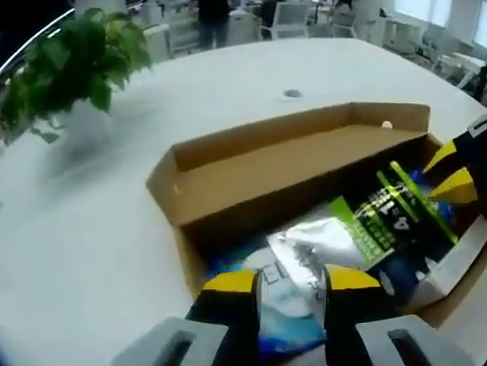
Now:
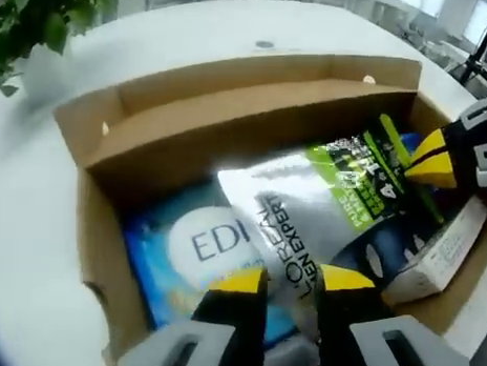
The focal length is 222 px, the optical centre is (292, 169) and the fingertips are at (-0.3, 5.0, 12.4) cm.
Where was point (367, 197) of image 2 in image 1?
[379, 235]
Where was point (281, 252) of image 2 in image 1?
[312, 283]
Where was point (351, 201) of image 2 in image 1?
[365, 240]
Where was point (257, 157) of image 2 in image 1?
[295, 209]
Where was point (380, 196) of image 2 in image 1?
[392, 231]
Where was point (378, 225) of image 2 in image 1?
[389, 255]
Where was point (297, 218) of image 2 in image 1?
[324, 258]
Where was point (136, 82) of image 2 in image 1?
[190, 146]
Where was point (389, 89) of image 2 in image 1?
[403, 138]
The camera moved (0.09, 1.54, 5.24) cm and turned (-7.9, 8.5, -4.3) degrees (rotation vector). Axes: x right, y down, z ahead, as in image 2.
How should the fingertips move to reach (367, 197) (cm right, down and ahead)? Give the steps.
Same point in image 1: (379, 235)
Lens distortion: too large to triangulate
Depth: about 15.2 cm
Right of the camera: about 5.4 cm
Down from the camera: about 1.9 cm
Offset = (right, down, depth) - fingertips = (5.4, 1.9, 15.2) - (-0.3, 5.0, 12.4) = (5.7, -3.1, 2.8) cm
Would the fingertips close on that exact spot? no
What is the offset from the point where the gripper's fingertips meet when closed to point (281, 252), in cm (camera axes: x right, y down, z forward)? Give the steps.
Same point in image 1: (312, 283)
Lens distortion: too large to triangulate
Depth: about 12.4 cm
Right of the camera: about -0.7 cm
Down from the camera: about 4.8 cm
Offset = (right, down, depth) - fingertips = (-0.7, 4.8, 12.4) - (-0.3, 5.0, 12.4) = (-0.4, -0.2, 0.0) cm
Would the fingertips close on that exact spot? yes
